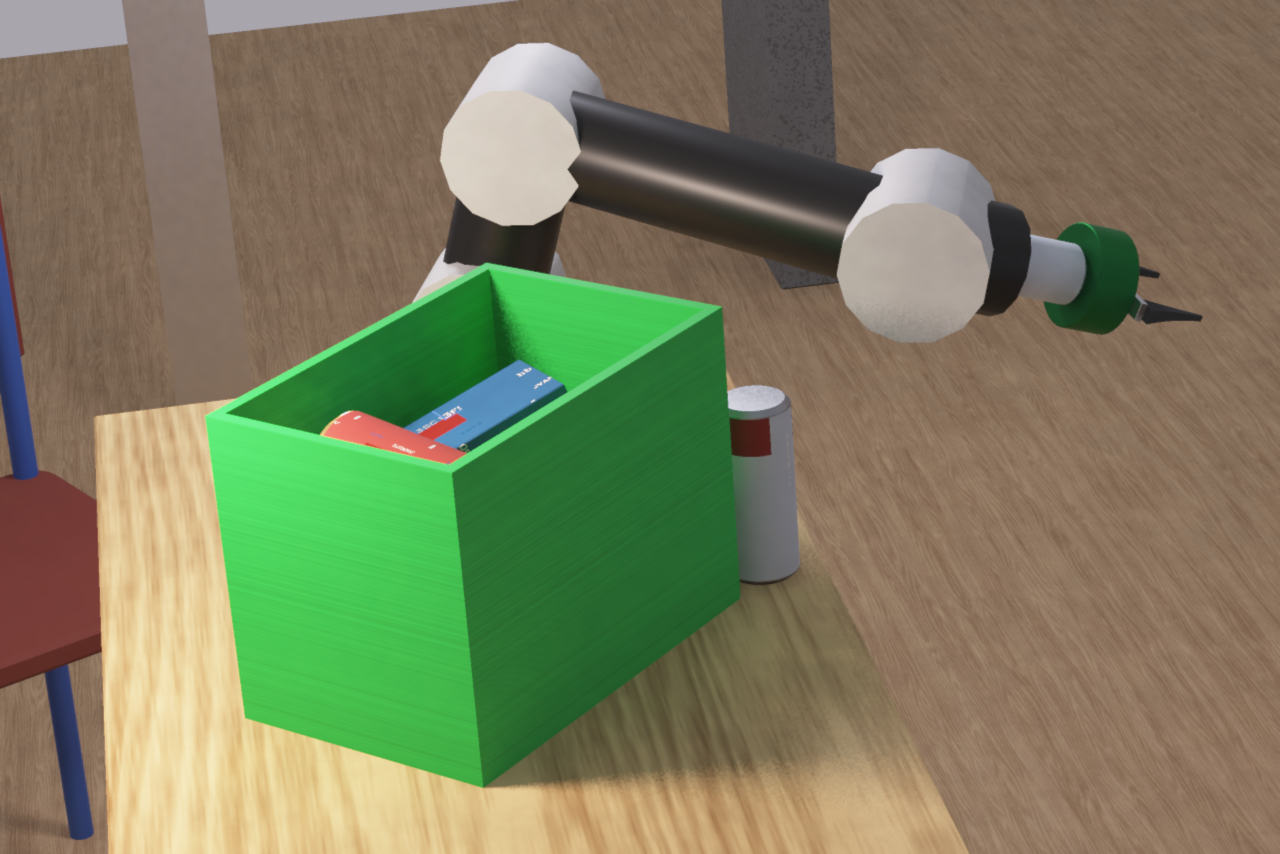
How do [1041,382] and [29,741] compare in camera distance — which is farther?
[1041,382]

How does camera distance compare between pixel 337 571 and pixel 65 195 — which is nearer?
pixel 337 571

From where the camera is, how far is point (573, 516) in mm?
2147

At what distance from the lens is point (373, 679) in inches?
84.18

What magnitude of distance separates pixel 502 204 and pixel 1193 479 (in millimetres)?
2227

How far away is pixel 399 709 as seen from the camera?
7.003ft

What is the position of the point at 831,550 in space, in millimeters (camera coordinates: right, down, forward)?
(255, 164, 4442)

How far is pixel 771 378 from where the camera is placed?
16.397ft

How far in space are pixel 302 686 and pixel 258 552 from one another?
0.312 ft

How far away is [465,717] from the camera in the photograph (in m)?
2.102

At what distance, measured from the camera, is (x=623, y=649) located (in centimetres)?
222.4

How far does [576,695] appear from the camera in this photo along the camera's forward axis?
2187 mm

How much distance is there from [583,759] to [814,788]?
0.511 ft

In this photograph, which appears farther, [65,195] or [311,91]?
[311,91]

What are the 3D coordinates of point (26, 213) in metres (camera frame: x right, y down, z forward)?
(-1.090, -0.379, 5.926)

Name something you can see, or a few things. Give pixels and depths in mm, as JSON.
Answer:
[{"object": "can", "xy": [764, 484], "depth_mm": 2320}]

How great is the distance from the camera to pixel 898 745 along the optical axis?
2130mm

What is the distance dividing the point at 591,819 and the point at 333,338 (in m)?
3.254
